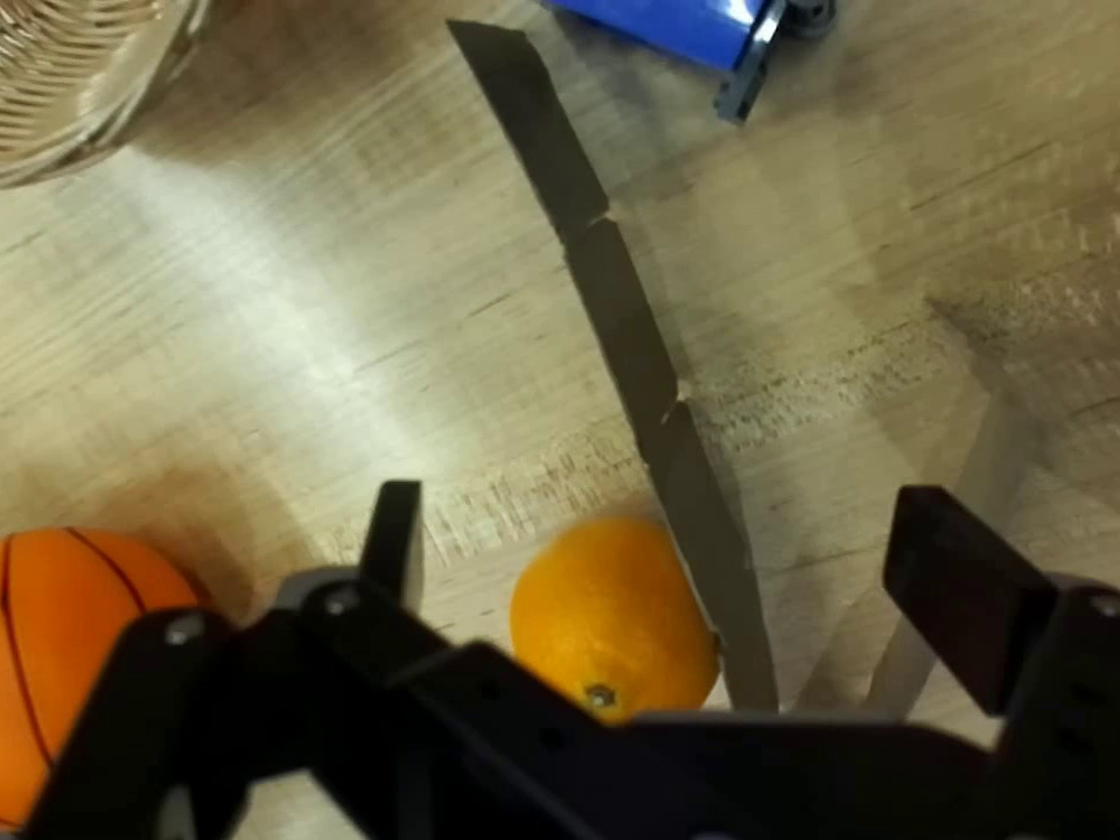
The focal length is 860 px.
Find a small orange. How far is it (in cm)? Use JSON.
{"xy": [611, 637], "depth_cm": 19.7}
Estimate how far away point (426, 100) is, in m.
0.228
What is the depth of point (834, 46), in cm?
19.8
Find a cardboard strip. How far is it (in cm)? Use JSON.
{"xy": [497, 50], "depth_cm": 19.2}
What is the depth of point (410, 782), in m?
0.095
